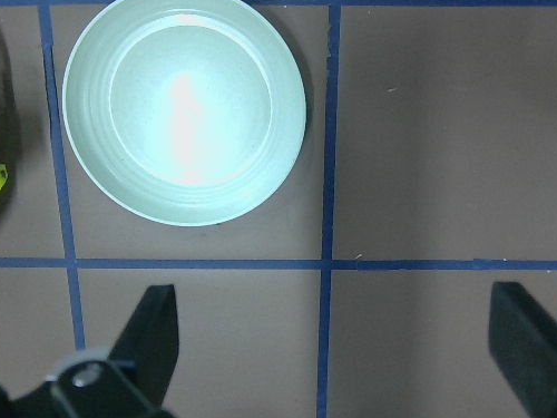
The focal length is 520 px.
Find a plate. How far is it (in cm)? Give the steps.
Pixel: (186, 103)
Opposite edges: (62, 105), (304, 105)
Size in the image = 304 - 62 = 242 px
Actual size: about 19.6 cm
Depth = focal length * actual size / size in the image = 520 * 19.6 / 242 = 42.1 cm
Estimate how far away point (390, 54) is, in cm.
43.6
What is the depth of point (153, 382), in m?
0.120
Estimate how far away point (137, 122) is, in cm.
44.5
